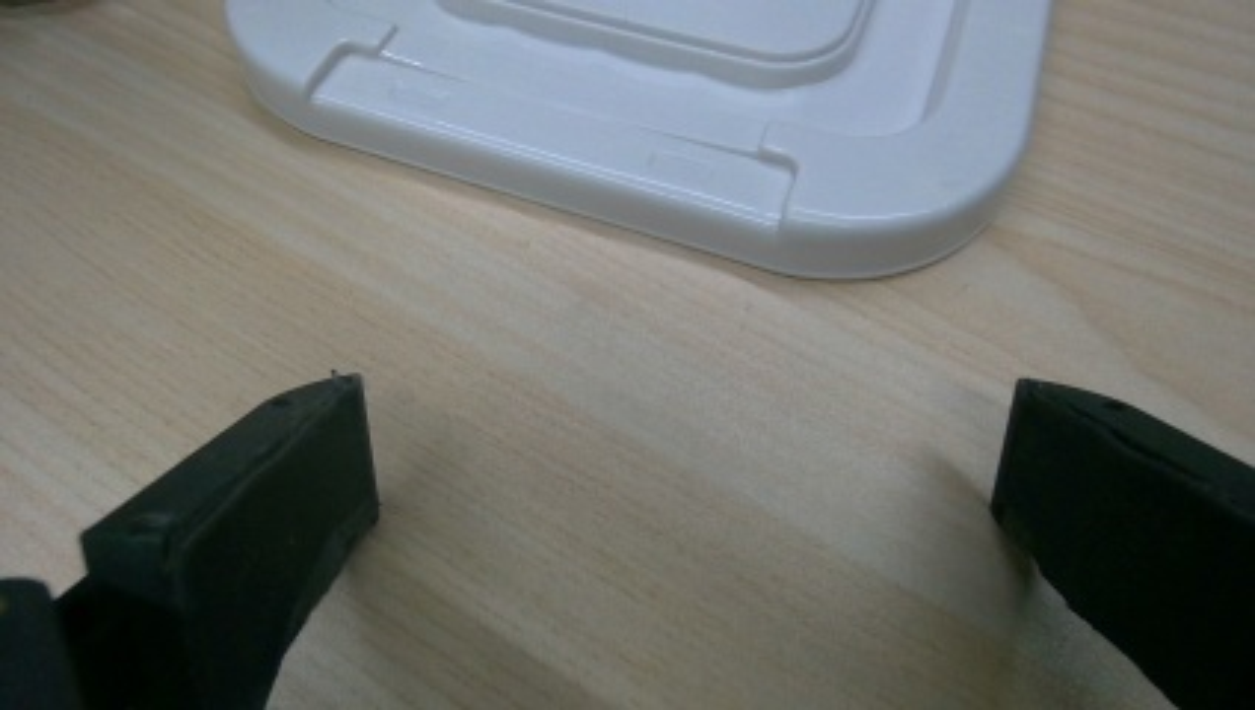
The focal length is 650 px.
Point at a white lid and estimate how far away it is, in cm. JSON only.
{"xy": [889, 190], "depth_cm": 10.8}
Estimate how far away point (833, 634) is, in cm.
8.8
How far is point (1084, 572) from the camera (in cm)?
7.2
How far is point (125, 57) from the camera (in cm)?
14.3
